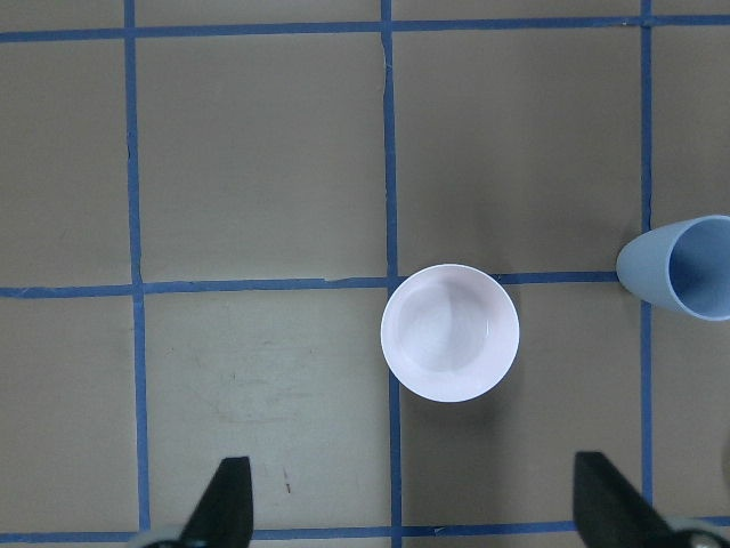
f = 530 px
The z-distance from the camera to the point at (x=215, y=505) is 11.9 centimetres.
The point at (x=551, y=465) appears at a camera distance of 50.3 centimetres.
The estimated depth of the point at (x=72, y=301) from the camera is 49.8 centimetres.
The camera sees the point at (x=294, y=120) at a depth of 49.5 centimetres.
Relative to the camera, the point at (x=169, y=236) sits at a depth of 49.7 centimetres.
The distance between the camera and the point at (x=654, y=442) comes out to 50.3 centimetres.
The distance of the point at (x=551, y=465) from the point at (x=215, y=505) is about 45.5 centimetres.
